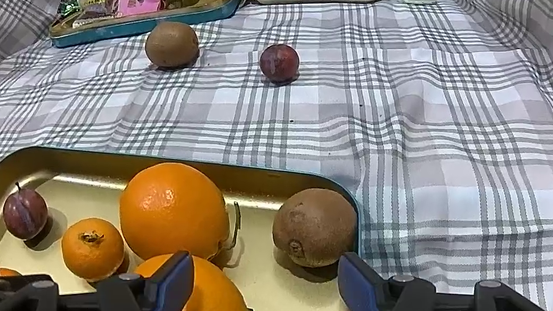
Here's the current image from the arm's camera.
1. Seen by the camera, which item is not farther left, the loose kiwi at pixel 171,44 or the loose plum at pixel 279,62?
the loose plum
2. Which side edge, left or right, would the loose kiwi at pixel 171,44 leave the frame through if it took the longest horizontal path out?
right
